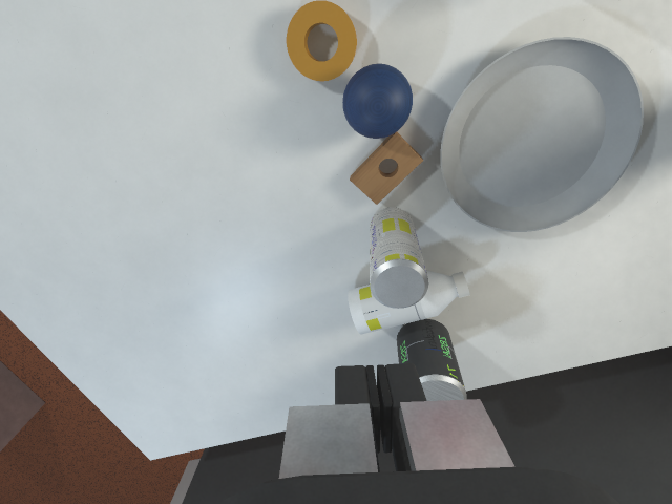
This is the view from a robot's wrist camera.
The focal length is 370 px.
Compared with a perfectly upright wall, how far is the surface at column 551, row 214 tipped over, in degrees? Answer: 49
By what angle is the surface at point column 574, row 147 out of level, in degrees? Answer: 0
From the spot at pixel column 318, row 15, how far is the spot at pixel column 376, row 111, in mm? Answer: 106
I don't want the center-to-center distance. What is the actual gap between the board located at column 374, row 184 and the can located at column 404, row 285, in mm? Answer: 12
